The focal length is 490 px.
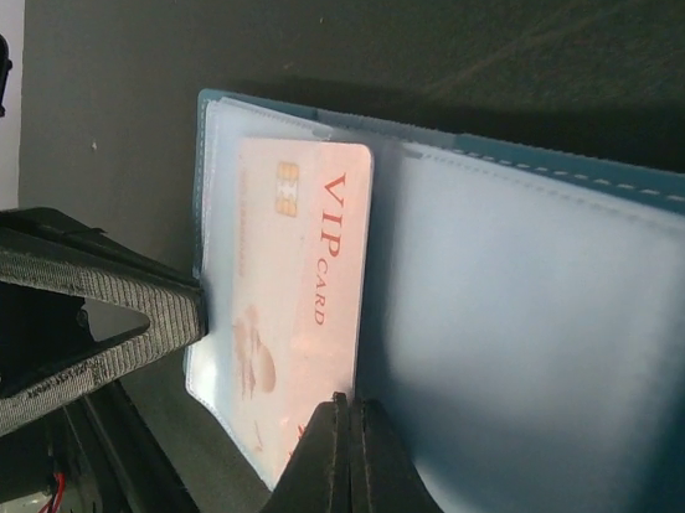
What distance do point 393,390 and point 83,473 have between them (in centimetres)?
24.4

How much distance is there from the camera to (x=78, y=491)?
27.2 centimetres

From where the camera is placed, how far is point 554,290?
2.84 inches

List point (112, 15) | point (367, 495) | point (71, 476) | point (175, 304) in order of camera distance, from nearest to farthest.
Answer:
1. point (367, 495)
2. point (175, 304)
3. point (112, 15)
4. point (71, 476)

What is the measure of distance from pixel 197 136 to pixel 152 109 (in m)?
0.05

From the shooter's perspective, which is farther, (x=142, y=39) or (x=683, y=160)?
(x=142, y=39)

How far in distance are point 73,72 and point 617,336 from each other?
340 millimetres

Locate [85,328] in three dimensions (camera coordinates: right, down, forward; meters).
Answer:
(-0.095, 0.027, 0.176)

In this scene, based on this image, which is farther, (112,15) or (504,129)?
(112,15)

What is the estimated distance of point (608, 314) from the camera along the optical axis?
6.6 centimetres

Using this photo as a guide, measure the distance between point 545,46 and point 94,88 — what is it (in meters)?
0.26

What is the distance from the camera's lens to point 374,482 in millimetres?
64

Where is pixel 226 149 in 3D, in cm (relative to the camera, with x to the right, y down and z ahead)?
(-3.3, -3.0, 13.6)

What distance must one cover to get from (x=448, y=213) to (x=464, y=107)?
2.3 centimetres

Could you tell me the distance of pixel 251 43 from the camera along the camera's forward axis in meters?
0.15

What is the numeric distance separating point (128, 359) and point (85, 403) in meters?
0.17

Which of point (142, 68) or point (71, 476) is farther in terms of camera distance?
point (71, 476)

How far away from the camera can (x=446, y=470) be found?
0.290 feet

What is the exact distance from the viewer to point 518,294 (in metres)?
0.08

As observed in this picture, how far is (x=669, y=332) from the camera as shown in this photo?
61 mm

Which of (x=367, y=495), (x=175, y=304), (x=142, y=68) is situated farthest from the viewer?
(x=142, y=68)

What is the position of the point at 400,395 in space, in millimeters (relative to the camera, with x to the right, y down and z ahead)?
(11, 28, 96)

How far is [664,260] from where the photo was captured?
61mm
